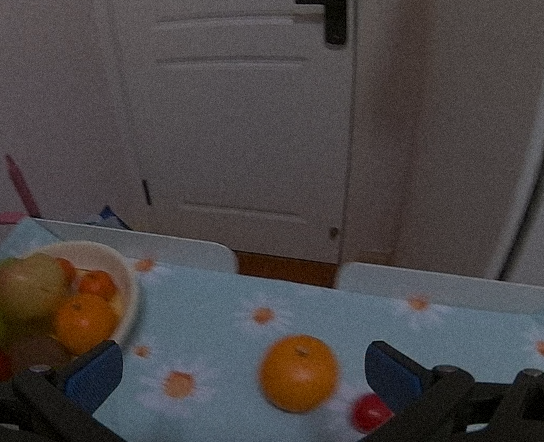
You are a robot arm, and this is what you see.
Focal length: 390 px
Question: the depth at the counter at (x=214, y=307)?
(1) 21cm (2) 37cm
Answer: (2)

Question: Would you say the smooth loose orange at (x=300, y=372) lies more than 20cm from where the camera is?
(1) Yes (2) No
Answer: (1)

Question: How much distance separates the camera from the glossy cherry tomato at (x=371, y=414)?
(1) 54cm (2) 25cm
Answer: (2)

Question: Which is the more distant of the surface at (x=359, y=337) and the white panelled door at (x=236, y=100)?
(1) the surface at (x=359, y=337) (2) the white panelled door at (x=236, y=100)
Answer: (2)

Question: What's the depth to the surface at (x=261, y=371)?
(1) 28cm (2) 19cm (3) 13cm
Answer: (1)

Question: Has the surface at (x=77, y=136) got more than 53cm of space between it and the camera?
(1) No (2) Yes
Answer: (2)

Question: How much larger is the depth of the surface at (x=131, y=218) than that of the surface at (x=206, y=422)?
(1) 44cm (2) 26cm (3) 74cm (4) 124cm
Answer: (4)

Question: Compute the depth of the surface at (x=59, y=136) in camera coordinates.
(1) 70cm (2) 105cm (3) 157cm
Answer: (2)

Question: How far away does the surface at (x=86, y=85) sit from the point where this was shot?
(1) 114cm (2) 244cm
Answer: (1)

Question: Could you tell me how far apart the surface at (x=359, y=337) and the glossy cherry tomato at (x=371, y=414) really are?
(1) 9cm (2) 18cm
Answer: (1)

